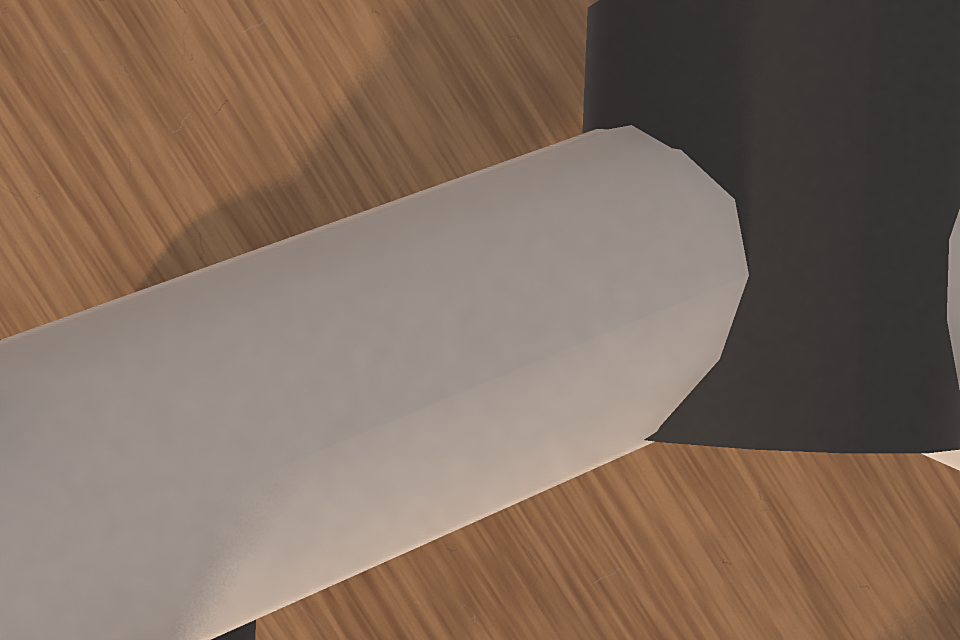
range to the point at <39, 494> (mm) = 284
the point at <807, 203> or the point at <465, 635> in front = point at <807, 203>
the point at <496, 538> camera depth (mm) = 671
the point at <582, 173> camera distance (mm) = 341
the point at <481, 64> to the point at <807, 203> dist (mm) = 350
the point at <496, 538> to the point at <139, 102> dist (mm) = 243
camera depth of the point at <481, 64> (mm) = 669
